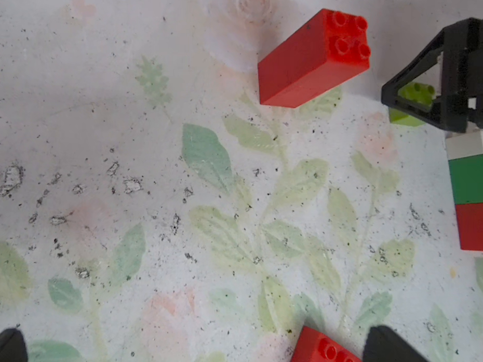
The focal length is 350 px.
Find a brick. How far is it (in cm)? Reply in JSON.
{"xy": [323, 54], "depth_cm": 20.3}
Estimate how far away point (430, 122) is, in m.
0.254
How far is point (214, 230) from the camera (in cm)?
23.8
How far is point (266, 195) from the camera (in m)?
0.256
